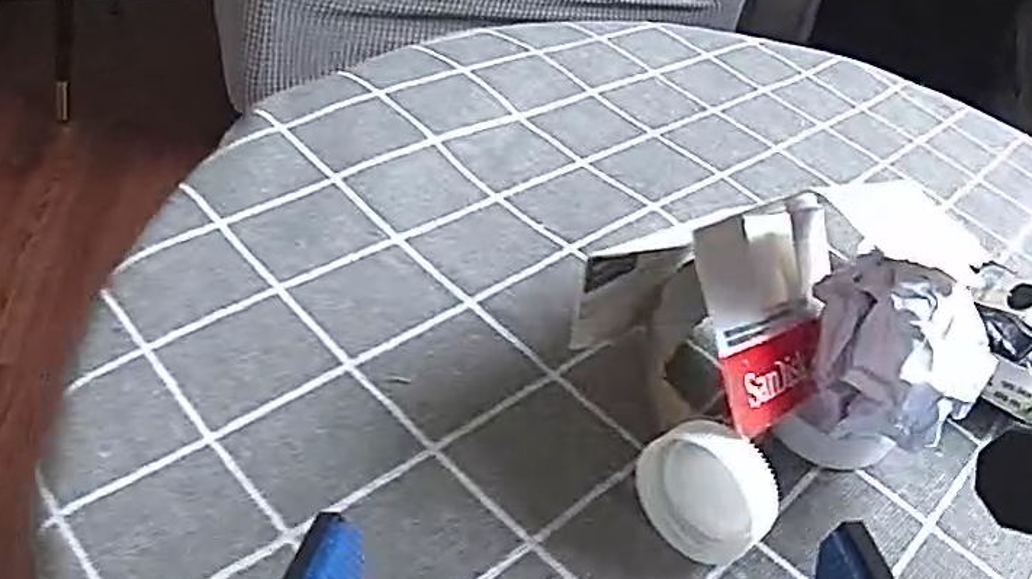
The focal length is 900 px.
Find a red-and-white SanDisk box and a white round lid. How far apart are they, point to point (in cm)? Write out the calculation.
Red-and-white SanDisk box: at (765, 362), depth ≈ 19.4 cm
White round lid: at (707, 495), depth ≈ 18.1 cm
Difference across the image ≈ 3.0 cm
Depth difference = 19.4 - 18.1 = 1.3 cm
Straight-line distance = sqrt(difference across the image^2 + depth difference^2) = sqrt(3.0^2 + 1.3^2) = 3.3 cm
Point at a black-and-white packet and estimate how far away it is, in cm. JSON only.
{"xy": [1026, 333], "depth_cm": 24.1}
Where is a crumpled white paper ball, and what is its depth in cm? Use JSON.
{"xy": [896, 362], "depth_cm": 19.0}
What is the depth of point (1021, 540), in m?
0.214
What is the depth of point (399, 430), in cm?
20.3
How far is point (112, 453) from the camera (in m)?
0.177
